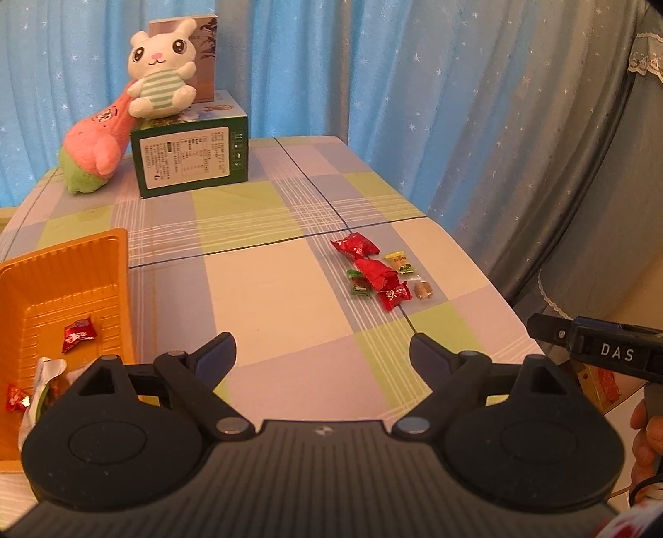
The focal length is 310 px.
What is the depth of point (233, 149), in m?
0.494
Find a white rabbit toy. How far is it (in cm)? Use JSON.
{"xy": [160, 60], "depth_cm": 37.0}
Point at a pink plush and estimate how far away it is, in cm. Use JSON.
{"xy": [95, 144], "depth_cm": 41.8}
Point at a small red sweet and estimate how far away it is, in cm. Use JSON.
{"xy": [392, 297], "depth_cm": 36.7}
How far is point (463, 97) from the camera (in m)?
0.779
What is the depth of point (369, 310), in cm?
36.6
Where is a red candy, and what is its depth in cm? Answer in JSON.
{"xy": [81, 329], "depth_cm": 25.8}
